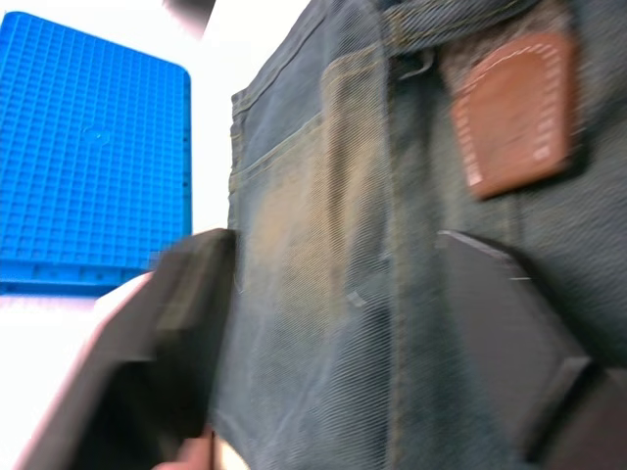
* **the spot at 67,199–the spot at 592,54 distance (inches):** 17.7
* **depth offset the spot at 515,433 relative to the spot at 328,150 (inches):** -3.4
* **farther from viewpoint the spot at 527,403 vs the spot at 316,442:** spot at 316,442
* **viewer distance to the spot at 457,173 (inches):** 4.2
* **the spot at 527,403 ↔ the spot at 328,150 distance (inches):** 4.3
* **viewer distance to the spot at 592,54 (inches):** 3.2
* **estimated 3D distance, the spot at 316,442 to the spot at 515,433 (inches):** 2.9
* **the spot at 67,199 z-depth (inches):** 15.7
